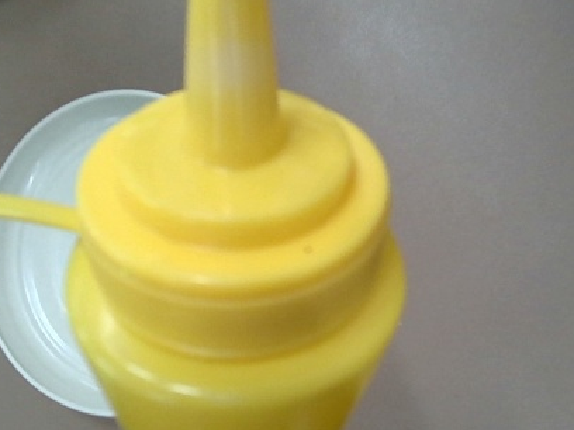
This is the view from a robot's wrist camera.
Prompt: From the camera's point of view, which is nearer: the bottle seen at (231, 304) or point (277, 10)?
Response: bottle seen at (231, 304)

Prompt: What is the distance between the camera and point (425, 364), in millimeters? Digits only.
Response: 298

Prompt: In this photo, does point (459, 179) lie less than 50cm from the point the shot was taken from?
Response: Yep.

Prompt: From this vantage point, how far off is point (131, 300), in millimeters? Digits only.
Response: 68

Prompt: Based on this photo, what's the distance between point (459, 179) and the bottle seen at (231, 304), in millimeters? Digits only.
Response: 265

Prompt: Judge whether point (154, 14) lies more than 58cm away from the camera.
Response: Nope.

